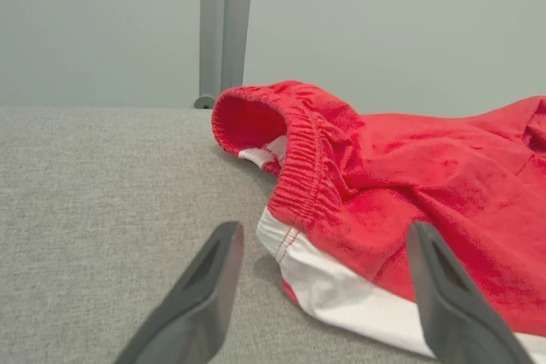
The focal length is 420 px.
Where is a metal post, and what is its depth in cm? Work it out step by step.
Position in the image: (225, 3)
Edge pixels: (199, 12), (249, 14)
Size in pixels = √((249 − 199)² + (14 − 12)²) = 50 px
Actual size ≈ 7.1 cm
Distance = focal length × actual size ÷ size in pixels = 420 × 7.1 ÷ 50 = 59.6 cm
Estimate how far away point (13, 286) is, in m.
0.17
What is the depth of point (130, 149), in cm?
26.6
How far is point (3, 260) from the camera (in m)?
0.18
